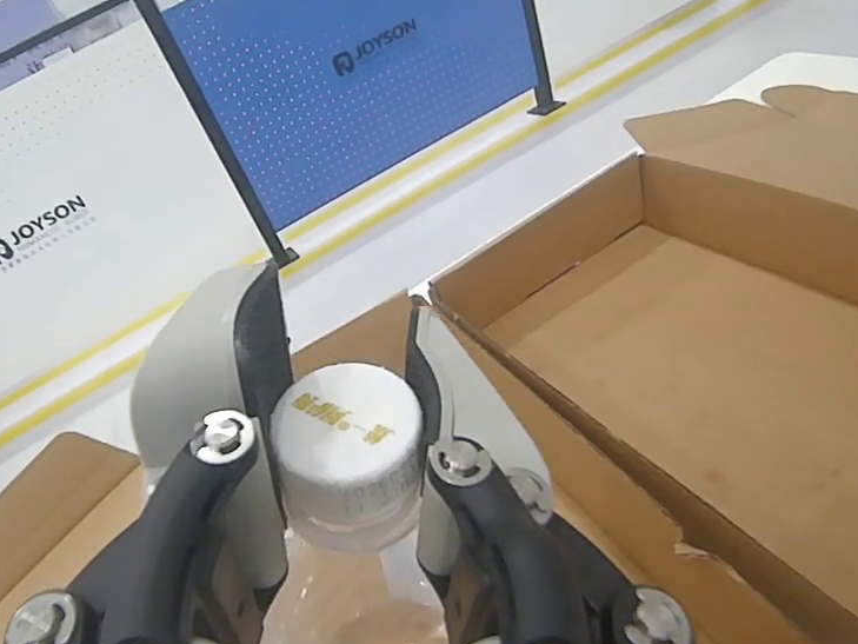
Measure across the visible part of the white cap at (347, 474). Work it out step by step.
Actual size ≈ 4.0 cm
Edges: (347, 363), (347, 551)
Apparent size = 551 - 363 = 188 px
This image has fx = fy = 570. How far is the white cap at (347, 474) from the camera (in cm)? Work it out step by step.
Depth = focal length * actual size / apparent size = 570 * 4.0 / 188 = 12.1 cm
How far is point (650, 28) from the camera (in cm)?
278.9
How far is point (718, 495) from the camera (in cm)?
29.2
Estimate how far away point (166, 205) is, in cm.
223.0
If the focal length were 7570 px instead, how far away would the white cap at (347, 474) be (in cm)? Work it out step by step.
Depth = focal length * actual size / apparent size = 7570 * 4.0 / 188 = 161.1 cm
